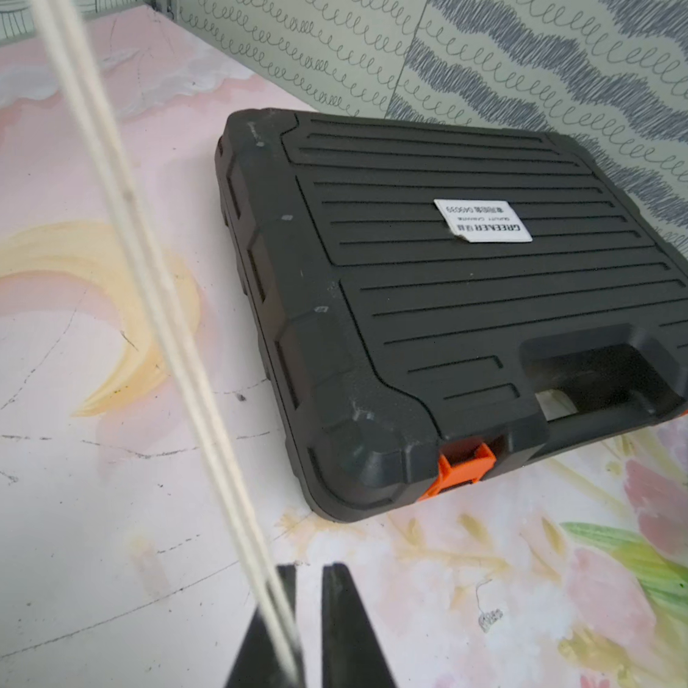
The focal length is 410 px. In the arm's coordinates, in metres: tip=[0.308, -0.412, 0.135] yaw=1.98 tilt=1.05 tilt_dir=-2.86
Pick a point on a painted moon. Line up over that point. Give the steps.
Painted moon: at (48, 254)
Going straight down, the gripper lands at: (252, 614)
Gap right in the picture ≈ -0.157 m
Gap up in the picture ≈ 0.201 m
Picture right, in the arm's axes = (cos(yaw), sin(yaw)) = (cos(1.98), sin(1.98)) = (-0.398, 0.917)
Picture up, in the arm's axes = (-sin(yaw), cos(yaw)) = (-0.917, -0.398)
Move = gap right × picture right + gap up × picture up = -0.157 × (-0.398, 0.917) + 0.201 × (-0.917, -0.398) = (-0.122, -0.224) m
New position = tip + move = (0.308, -0.412) + (-0.122, -0.224) = (0.186, -0.636) m
Distance to move = √((-0.122)² + (-0.224)²) = 0.255 m
Lined up to begin with (within 0.02 m)? 0.255 ≥ 0.02, so no
